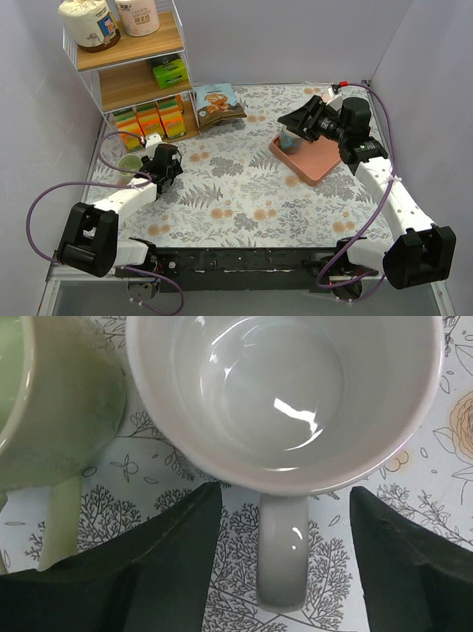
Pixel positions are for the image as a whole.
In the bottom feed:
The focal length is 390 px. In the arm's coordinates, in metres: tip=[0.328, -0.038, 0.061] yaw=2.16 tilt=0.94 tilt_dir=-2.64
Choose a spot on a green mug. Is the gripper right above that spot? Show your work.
Green mug: at (28, 384)
Going straight down, the gripper lands at: (284, 494)
Offset right in the image ≈ -0.072 m
Offset up in the image ≈ 0.031 m
Image right, in the arm's axes = (cos(yaw), sin(yaw)) = (cos(2.16), sin(2.16)) = (-0.556, 0.831)
Image up, in the arm's axes = (-sin(yaw), cos(yaw)) = (-0.831, -0.556)
Move = offset right × image right + offset up × image up = -0.072 × (-0.556, 0.831) + 0.031 × (-0.831, -0.556) = (0.014, -0.077) m
New position = tip + move = (0.328, -0.038) + (0.014, -0.077) = (0.342, -0.115) m
Distance to move = √(0.014² + (-0.077)²) = 0.078 m
Lined up (within 0.02 m)? 0.078 ≥ 0.02, so no
